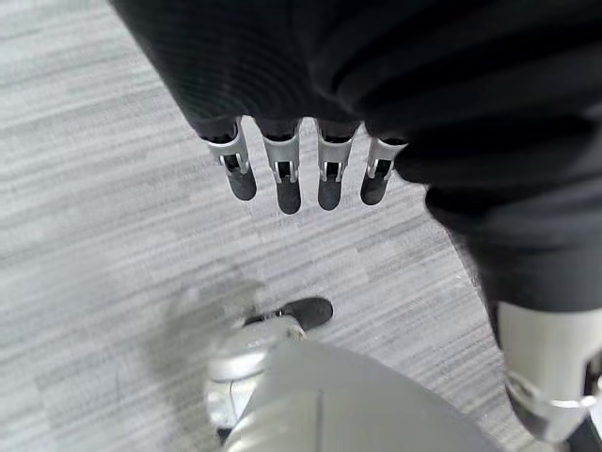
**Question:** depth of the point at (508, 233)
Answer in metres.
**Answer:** The depth is 0.062 metres.

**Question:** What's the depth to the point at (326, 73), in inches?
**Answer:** 2.5 inches from the camera.

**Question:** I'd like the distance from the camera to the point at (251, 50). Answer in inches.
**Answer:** Around 2.5 inches.

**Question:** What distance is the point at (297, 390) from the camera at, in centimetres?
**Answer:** Maybe 21.1 centimetres.

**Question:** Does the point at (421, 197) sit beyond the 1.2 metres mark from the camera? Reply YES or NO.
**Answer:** NO

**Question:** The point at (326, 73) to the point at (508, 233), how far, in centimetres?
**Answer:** It comes to 5.1 centimetres.

